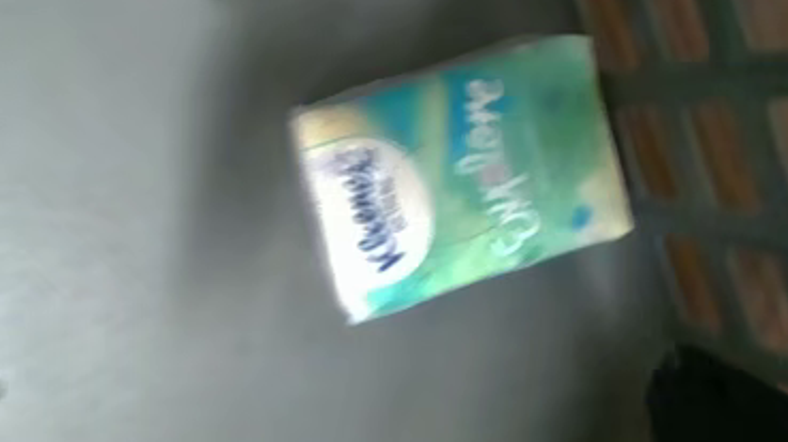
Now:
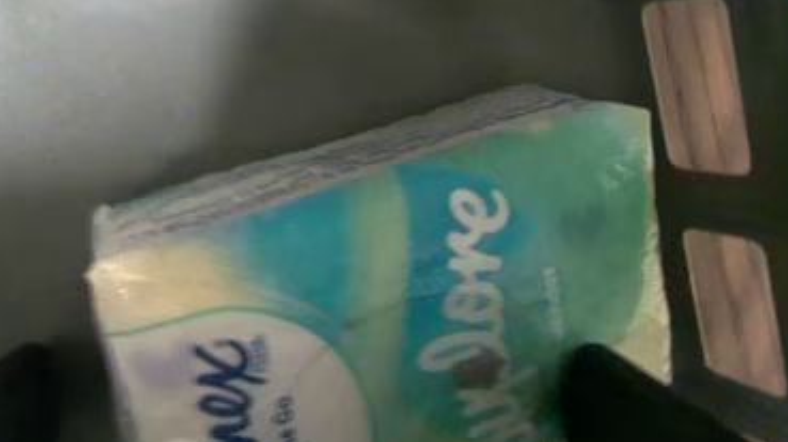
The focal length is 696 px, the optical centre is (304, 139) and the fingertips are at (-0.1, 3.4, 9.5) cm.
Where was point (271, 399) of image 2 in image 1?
[379, 181]
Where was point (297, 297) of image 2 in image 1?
[390, 133]
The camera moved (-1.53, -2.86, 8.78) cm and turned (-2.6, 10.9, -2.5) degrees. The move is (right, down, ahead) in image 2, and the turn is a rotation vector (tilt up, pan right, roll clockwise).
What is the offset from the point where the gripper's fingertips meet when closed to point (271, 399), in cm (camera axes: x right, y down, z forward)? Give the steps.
In image 1: (379, 181)
Lens distortion: small
Without the rotation = (379, 181) rotated by (2.6, -10.9, 2.5) degrees = (245, 150)
Shift in y = 150 - 399 = -249 px
Pixels from centre = 150 - 139 = 11 px
Depth = (focal length · move down - pixels from centre · move ahead) / shift = (696 · (-2.86) - 11 · 8.78) / (-249) = (-1990.56 - 96.58) / (-249) = -2087.14 / (-249) = 8.4 cm
Right of the camera = (x - centre x) · depth / focal length = (271 - 304) · 8.4 / 696 = -0.4 cm
Down from the camera = (y - centre y) · depth / focal length = (399 - 139) · 8.4 / 696 = 3.1 cm
From the fingertips = (right, down, depth) - fingertips = (-0.4, 3.1, 8.4) - (-0.1, 3.4, 9.5) = (-0.3, -0.3, -1.1) cm
Would closing now pinch that exact spot? yes
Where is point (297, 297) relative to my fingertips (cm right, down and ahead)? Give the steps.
In image 1: (390, 133)
Lens distortion: small
Without the rotation = (390, 133) rotated by (2.6, -10.9, 2.5) degrees = (258, 102)
Shift in y = 102 - 297 = -195 px
Pixels from centre = 102 - 139 = -37 px
Depth = (focal length · move down - pixels from centre · move ahead) / shift = (696 · (-2.86) - (-37) · 8.78) / (-195) = (-1990.56 - (-324.86)) / (-195) = -1665.7 / (-195) = 8.5 cm
Right of the camera = (x - centre x) · depth / focal length = (297 - 304) · 8.5 / 696 = -0.1 cm
Down from the camera = (y - centre y) · depth / focal length = (297 - 139) · 8.5 / 696 = 1.9 cm
From the fingertips = (right, down, depth) - fingertips = (-0.1, 1.9, 8.5) - (-0.1, 3.4, 9.5) = (0.0, -1.5, -1.0) cm
Would closing now pinch that exact spot? maybe
